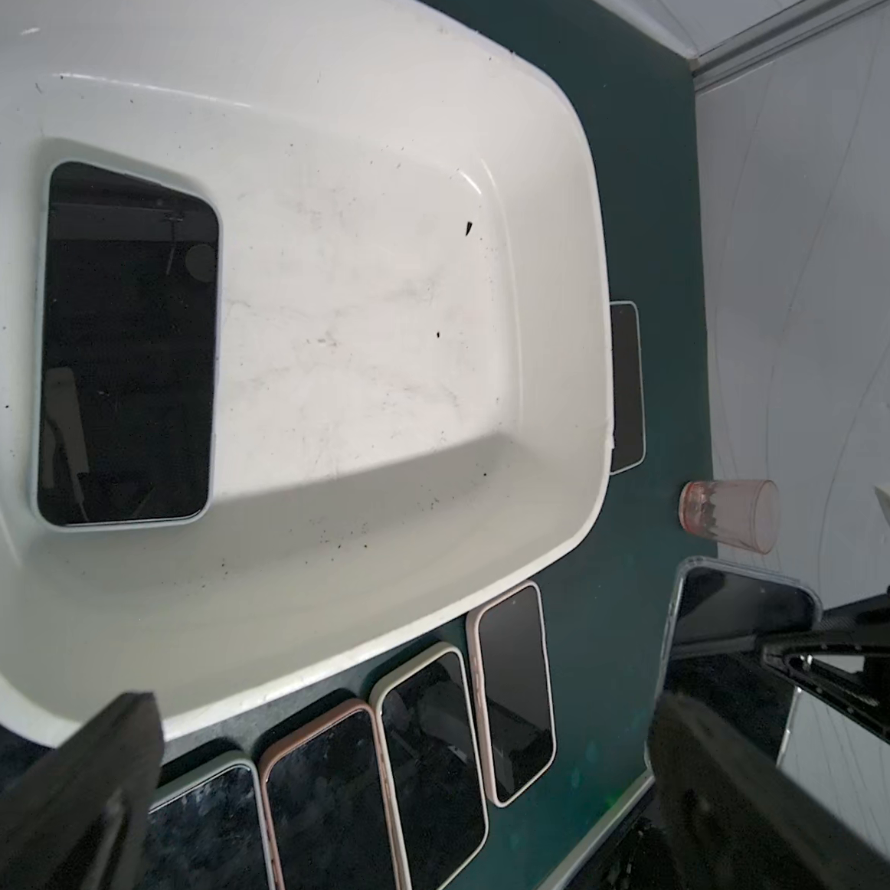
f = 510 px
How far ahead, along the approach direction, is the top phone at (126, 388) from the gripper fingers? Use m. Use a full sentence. Counting only the direction the gripper points, the top phone at (126, 388) is ahead of the jaw tips by 0.15 meters.
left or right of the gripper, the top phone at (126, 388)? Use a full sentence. Relative to the gripper, the top phone at (126, 388) is on the left.
